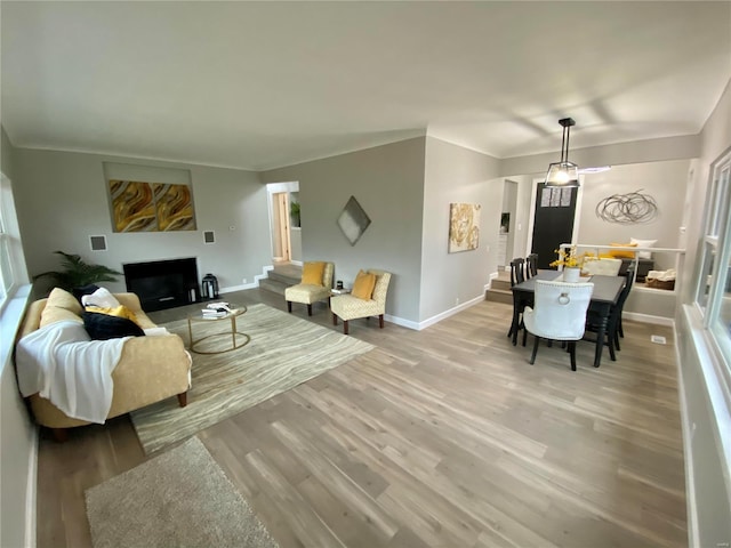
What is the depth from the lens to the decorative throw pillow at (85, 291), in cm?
416.8
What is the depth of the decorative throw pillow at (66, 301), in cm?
293.2
